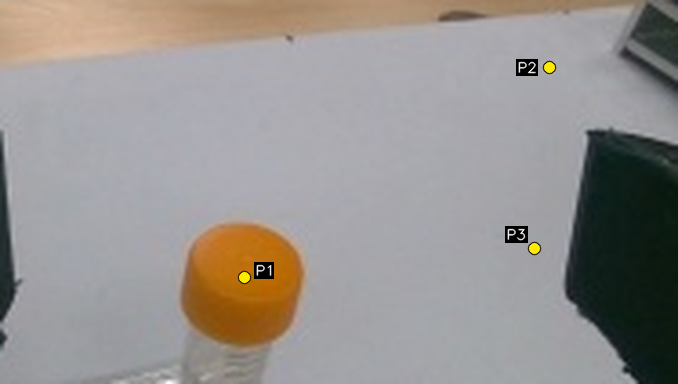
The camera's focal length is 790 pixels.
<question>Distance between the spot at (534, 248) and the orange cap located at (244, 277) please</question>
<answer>234 millimeters.</answer>
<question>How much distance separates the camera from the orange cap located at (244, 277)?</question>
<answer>137 millimeters.</answer>
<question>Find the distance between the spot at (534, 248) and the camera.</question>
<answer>349 millimeters.</answer>
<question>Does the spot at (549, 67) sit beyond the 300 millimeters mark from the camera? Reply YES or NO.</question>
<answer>YES.</answer>
